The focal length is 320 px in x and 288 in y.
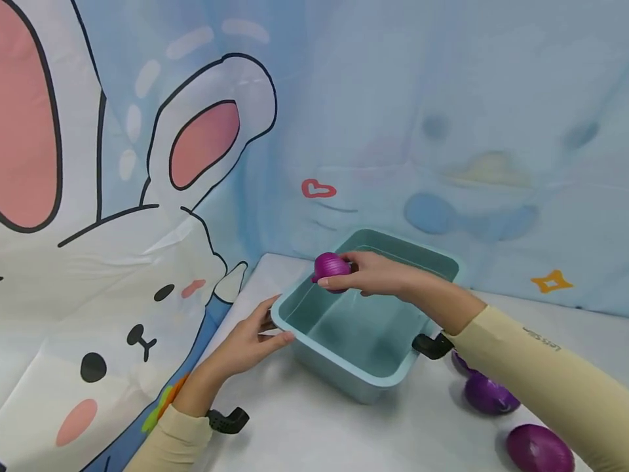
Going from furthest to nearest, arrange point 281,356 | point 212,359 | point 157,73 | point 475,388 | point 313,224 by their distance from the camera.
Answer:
point 313,224
point 281,356
point 475,388
point 212,359
point 157,73

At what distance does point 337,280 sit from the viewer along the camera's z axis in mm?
483

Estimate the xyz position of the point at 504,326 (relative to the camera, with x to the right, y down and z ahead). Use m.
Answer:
(0.203, 0.109, 0.373)

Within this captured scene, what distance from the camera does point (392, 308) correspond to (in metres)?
0.722

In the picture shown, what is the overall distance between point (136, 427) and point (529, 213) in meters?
0.751

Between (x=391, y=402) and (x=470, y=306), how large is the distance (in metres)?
0.297

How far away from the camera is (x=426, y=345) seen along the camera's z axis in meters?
0.450

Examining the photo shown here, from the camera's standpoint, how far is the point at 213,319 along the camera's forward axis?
0.686 meters

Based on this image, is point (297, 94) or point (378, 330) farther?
point (378, 330)

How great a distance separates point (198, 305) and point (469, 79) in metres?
0.604

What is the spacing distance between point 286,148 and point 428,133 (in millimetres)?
240

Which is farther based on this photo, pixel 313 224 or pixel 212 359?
pixel 313 224

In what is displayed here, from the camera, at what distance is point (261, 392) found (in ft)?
1.900

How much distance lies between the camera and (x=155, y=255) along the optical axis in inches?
17.23

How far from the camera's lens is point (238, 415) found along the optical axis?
0.474m

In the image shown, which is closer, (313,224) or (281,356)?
(281,356)

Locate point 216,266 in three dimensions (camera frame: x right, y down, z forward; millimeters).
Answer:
(-195, 67, 620)

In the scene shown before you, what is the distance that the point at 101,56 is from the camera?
32.1 centimetres

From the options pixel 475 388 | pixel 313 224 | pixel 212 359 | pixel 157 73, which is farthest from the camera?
pixel 313 224

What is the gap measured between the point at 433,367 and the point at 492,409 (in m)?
0.119

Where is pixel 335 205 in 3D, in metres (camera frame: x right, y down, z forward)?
(0.043, -0.071, 0.683)

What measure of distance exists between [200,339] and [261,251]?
0.995 feet

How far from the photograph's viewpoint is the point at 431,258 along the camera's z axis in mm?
657
